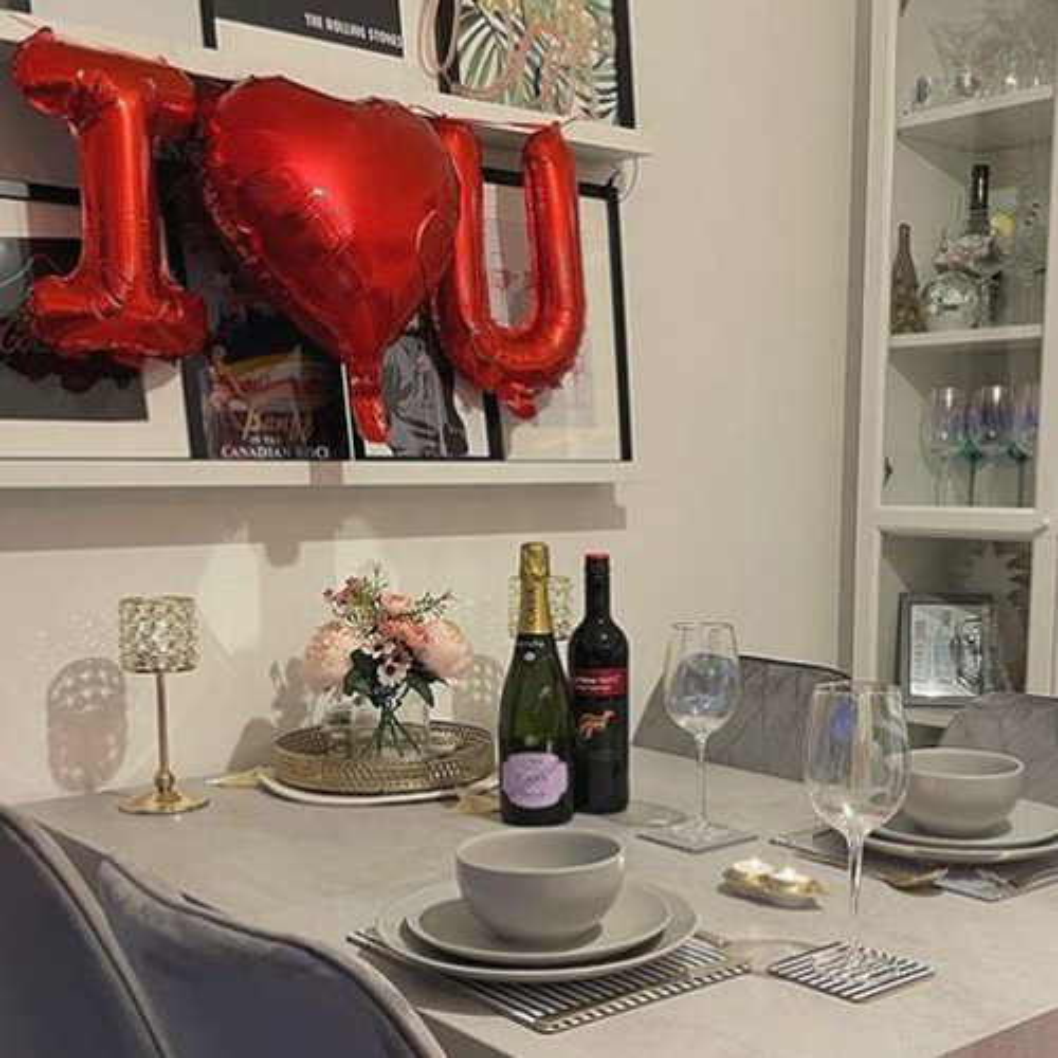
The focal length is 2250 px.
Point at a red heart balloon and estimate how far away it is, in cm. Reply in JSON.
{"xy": [335, 214], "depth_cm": 241.5}
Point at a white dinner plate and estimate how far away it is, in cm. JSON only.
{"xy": [527, 976], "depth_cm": 181.2}
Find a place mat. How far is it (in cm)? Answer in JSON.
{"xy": [587, 993], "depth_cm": 181.7}
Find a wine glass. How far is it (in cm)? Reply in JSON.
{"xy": [855, 779], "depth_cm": 190.1}
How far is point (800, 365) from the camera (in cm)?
339.9
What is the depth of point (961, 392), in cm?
323.5
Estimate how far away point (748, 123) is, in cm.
328.1
